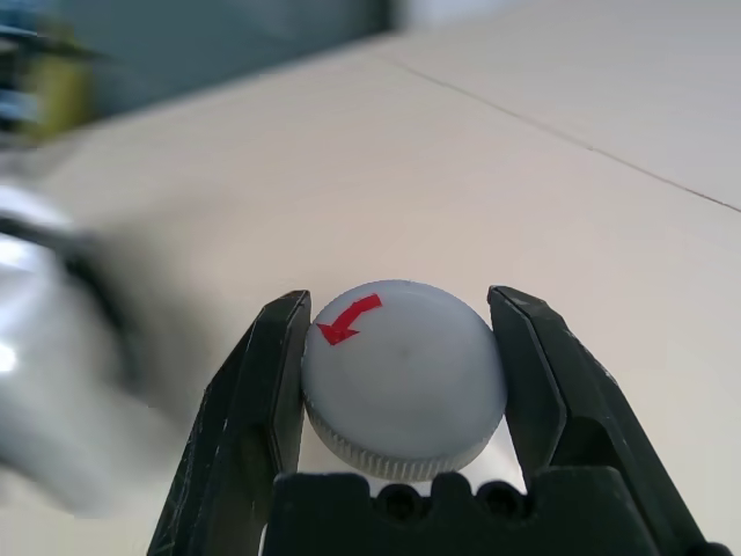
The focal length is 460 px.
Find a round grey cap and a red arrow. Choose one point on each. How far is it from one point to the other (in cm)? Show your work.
Round grey cap: at (406, 389), depth ≈ 10.1 cm
Red arrow: at (349, 320), depth ≈ 11.4 cm
Difference in the image plane ≈ 1.9 cm
Depth difference = 11.4 - 10.1 = 1.3 cm
Total distance = sqrt(difference in the image plane^2 + depth difference^2) = sqrt(1.9^2 + 1.3^2) = 2.3 cm
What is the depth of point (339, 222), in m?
0.430
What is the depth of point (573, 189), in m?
0.429
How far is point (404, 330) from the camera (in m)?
0.111
